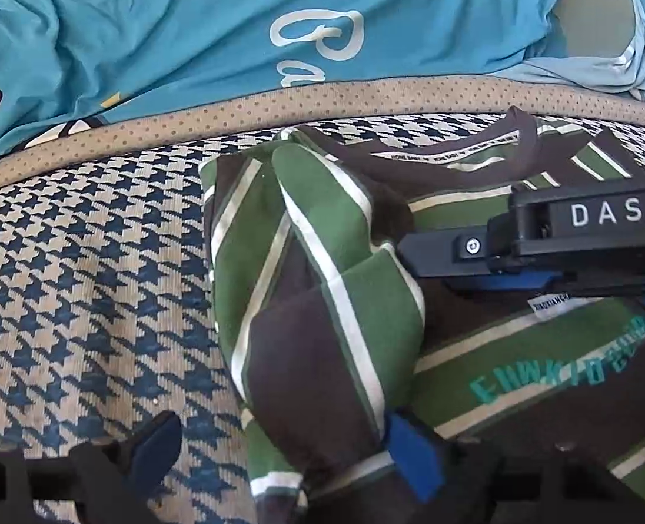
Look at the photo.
(1) Please report the distance between the lens and the spot at (501,68). (Unit: centimetres) Round it.
Solution: 35
(2) Which is farther away in this picture, the spot at (25,108) or the spot at (214,411)?
Solution: spot at (25,108)
(3) How far apart are the spot at (501,68) and the spot at (521,393) in real space, point to point (centimetres)? Round it.
Solution: 31
(4) How far from the spot at (208,95) is the spot at (25,108) (centimetres)? Round it.
Solution: 16
(5) Does the spot at (208,95) lie beyond 48 centimetres of the camera? Write 1 for yes and 0 for no.
Solution: 0
